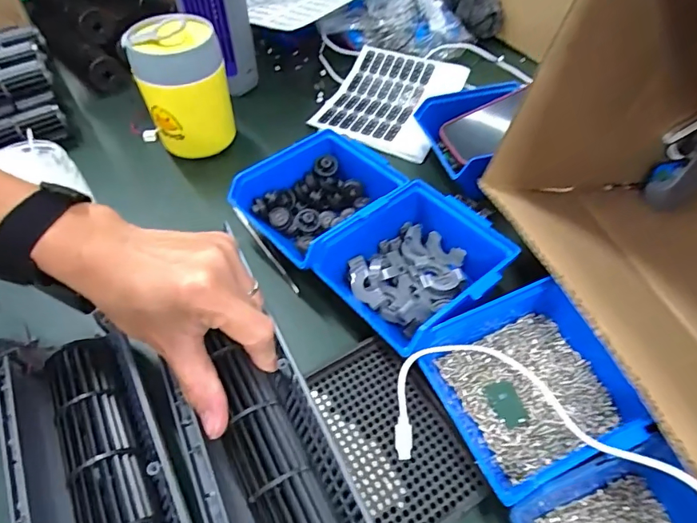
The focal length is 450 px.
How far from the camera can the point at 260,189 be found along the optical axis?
0.442 metres

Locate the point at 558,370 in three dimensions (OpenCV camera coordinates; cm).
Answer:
(16.0, 8.3, 34.0)

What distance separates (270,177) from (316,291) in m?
0.128

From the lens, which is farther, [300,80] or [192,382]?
[300,80]

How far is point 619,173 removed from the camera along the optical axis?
0.455 metres

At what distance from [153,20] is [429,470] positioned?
0.516 m

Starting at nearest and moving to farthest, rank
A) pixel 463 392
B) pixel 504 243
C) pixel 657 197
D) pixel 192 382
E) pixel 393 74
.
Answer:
pixel 192 382 → pixel 463 392 → pixel 504 243 → pixel 657 197 → pixel 393 74

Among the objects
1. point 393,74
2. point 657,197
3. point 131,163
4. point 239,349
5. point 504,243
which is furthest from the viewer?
point 393,74

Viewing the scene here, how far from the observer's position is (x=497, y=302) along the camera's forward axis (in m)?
0.334

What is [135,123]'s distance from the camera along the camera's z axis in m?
0.592

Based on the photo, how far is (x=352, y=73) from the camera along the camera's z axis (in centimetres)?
65.6

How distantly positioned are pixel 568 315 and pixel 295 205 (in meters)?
0.271

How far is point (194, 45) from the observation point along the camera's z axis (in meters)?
0.456

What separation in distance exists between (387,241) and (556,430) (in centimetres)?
20.9

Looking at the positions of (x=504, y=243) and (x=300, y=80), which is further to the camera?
(x=300, y=80)

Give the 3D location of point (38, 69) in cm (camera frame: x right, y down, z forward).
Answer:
(-36.1, -22.3, 51.9)

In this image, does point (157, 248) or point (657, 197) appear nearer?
point (157, 248)

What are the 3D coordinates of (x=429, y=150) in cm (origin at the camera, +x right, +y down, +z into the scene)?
(10.0, -13.6, 54.7)

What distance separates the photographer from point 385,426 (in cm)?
32.6

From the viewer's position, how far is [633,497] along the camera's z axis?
302mm

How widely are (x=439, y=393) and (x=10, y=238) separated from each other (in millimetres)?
300

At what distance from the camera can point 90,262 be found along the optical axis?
0.268 meters

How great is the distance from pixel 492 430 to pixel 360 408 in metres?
0.097
